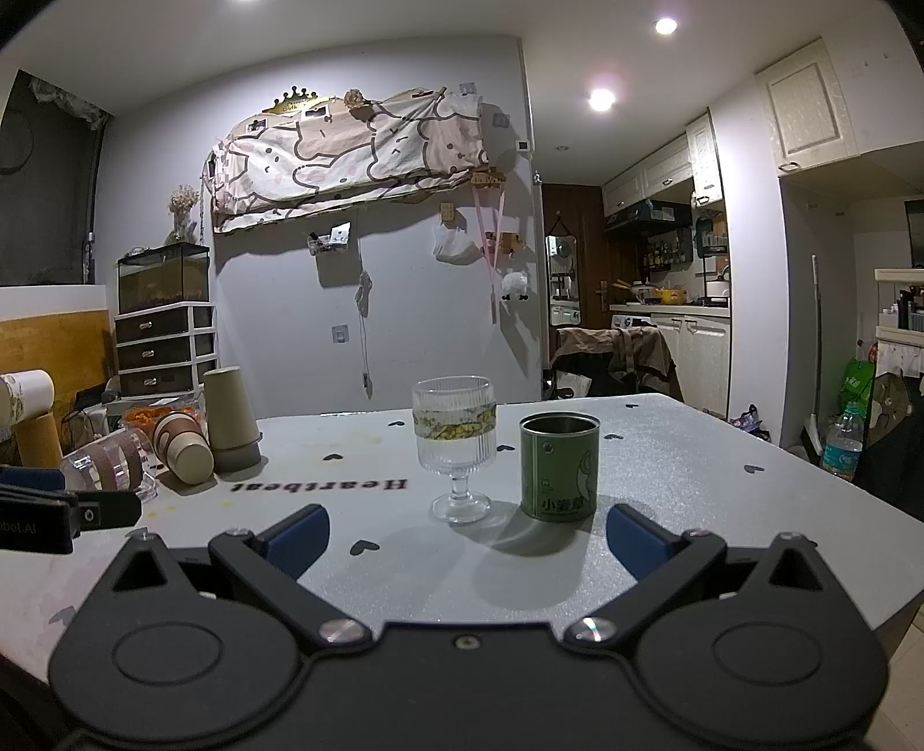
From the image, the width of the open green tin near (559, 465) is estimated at 7 cm.
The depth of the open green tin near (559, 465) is 34 cm.
